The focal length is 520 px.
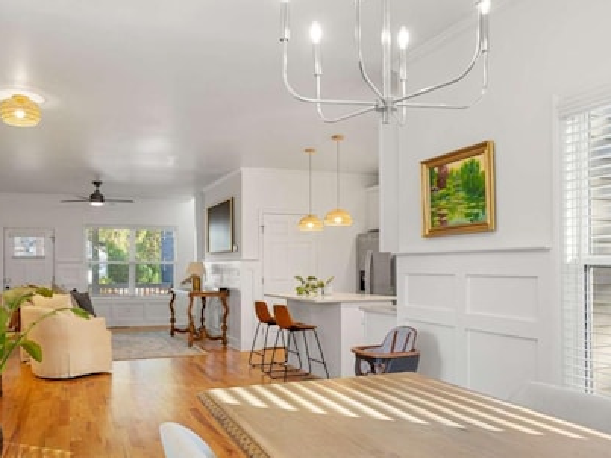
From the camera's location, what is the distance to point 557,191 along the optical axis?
8.50ft

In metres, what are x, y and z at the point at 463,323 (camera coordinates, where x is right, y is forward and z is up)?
(0.91, 3.09, -0.55)

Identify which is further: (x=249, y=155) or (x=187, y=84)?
(x=249, y=155)

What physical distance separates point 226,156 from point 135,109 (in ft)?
6.90

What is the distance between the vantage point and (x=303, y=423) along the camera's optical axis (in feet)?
4.87

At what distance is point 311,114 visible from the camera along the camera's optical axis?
16.0ft

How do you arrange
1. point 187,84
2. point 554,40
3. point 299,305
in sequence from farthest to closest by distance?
point 299,305, point 187,84, point 554,40

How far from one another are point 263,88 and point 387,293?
13.1 feet

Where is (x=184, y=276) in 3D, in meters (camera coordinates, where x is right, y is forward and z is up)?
(-2.53, 10.66, -0.99)

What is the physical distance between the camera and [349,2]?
287 centimetres

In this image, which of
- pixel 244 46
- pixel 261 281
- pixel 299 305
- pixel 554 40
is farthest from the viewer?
pixel 261 281

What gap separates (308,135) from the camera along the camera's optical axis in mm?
5688

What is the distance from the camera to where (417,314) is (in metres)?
3.48

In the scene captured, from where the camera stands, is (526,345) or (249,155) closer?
(526,345)

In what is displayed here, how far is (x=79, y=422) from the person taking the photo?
12.3 feet

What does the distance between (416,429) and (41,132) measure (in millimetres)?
5099

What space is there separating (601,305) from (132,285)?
9.29 meters

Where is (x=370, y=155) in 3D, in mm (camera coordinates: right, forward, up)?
(808, 6792, 921)

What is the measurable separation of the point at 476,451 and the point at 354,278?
6815mm

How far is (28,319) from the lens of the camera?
18.0 feet

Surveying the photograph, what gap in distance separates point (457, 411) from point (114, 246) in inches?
379

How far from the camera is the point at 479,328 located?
2976 mm
